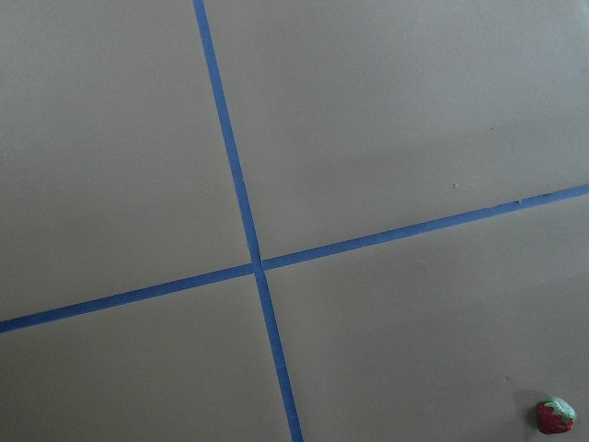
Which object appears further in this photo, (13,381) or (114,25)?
(114,25)

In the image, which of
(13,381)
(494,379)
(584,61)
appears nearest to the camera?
(13,381)

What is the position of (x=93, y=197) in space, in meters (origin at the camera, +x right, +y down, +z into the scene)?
(-0.186, -0.024, 0.394)

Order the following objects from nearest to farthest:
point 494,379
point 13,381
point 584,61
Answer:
point 13,381 → point 494,379 → point 584,61

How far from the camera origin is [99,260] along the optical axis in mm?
389

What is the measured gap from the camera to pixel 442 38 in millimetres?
440

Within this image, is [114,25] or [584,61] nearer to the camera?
[114,25]

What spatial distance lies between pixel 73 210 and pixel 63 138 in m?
0.068

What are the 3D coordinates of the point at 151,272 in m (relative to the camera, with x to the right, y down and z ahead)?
(-0.131, 0.044, 0.392)

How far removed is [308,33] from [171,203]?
8.51 inches

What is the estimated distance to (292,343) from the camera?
396 millimetres

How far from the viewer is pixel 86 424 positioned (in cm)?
37.4

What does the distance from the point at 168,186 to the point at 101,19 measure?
0.176 metres

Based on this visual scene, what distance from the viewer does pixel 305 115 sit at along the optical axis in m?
0.420

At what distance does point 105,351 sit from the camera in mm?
381

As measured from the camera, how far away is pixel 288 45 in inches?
16.76

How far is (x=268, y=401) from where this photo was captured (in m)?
0.389

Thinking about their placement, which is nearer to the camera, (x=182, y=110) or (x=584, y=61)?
(x=182, y=110)

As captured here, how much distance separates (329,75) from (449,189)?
0.538 feet

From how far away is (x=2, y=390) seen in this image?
0.371 m

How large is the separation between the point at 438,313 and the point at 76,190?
1.175 ft

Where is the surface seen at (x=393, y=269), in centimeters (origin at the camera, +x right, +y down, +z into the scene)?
(9.4, 4.4, 41.1)

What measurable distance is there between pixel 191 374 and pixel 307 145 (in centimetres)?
23.9
